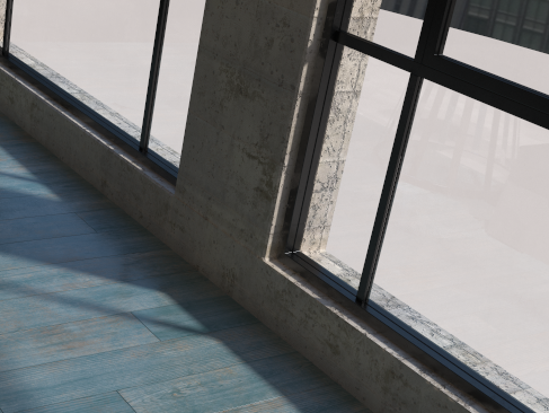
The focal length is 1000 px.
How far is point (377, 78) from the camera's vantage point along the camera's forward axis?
8.10 feet

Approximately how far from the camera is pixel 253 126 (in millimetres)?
2745

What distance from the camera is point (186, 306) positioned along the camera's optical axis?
9.16 ft

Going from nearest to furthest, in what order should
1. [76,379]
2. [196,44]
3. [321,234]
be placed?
1. [76,379]
2. [321,234]
3. [196,44]

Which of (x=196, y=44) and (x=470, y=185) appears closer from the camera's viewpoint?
(x=470, y=185)

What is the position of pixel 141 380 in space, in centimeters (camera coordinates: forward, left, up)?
(240, 32, -42)

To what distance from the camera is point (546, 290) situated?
7.06 ft

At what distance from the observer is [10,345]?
2422 millimetres

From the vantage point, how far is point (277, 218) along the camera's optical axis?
2.74m

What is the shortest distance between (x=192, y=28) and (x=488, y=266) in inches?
49.7

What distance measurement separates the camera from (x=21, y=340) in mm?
2455

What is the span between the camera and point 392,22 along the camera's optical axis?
2.41 metres

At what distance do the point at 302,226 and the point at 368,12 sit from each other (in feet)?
1.99

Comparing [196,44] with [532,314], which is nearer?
[532,314]

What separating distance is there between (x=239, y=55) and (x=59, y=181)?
40.1 inches

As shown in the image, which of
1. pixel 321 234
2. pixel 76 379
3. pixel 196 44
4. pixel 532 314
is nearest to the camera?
pixel 532 314

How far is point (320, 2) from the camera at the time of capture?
2519 mm

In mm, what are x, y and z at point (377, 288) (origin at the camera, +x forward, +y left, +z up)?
(2534, -252, -203)

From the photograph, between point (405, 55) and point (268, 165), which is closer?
point (405, 55)

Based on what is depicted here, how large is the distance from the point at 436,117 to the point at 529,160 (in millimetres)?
263

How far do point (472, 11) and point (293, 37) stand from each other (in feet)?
1.70

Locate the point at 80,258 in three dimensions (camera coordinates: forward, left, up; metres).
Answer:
(2.94, 0.58, -0.16)

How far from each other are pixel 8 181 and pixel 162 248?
26.2 inches
